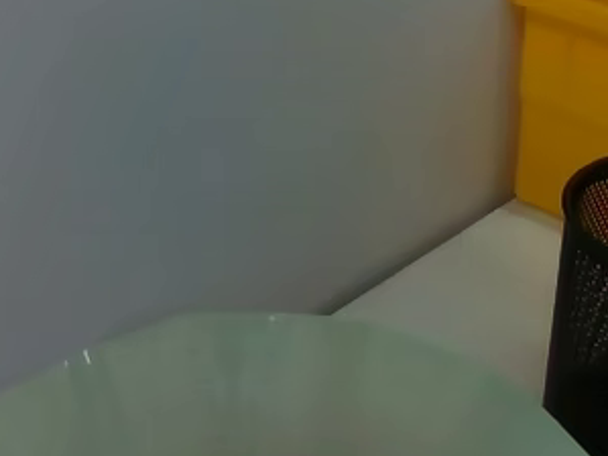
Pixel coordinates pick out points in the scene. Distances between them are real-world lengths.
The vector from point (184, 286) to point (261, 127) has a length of 6.6 cm.
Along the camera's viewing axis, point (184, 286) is 46.7 cm out.
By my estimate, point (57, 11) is 37.4 cm from the camera.
